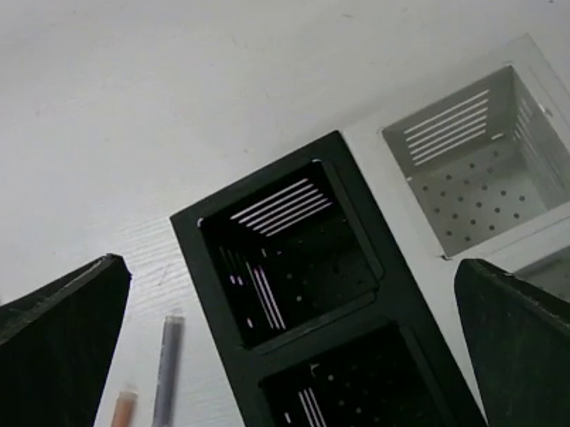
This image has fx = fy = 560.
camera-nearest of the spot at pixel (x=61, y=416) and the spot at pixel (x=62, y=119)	the spot at pixel (x=61, y=416)
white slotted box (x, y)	(x=449, y=130)
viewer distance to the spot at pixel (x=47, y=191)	0.500 meters
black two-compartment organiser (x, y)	(x=328, y=332)
